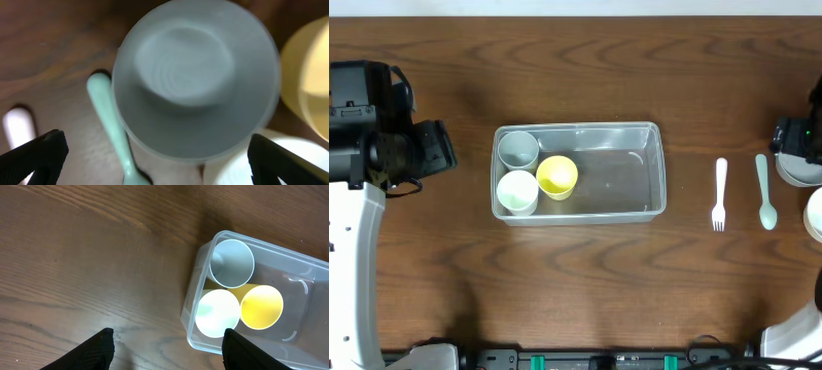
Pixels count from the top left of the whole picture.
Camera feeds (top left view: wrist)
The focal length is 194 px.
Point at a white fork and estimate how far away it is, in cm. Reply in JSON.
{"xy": [20, 126], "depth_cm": 17.3}
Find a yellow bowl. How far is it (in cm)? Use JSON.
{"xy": [316, 78], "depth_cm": 18.9}
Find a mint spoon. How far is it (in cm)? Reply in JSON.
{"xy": [115, 126], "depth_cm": 18.0}
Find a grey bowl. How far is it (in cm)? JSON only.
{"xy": [194, 78], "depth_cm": 18.0}
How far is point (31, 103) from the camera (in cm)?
17.4
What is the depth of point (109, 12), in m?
0.17
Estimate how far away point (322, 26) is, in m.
0.14
